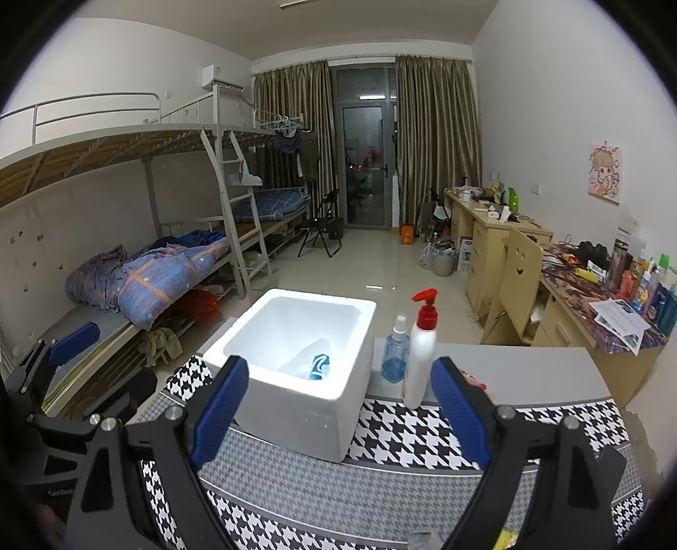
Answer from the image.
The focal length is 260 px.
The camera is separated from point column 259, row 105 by 126.9 in.
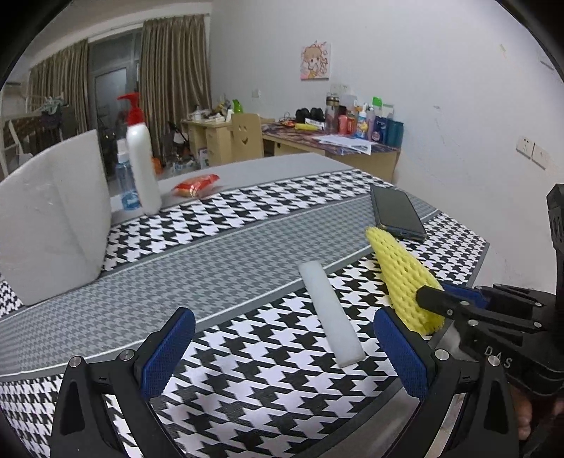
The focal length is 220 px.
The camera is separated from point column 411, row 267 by 6.7 in.
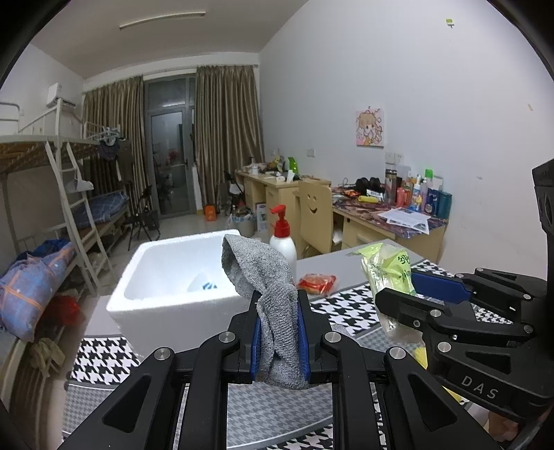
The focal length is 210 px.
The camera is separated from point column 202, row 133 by 123.3 in.
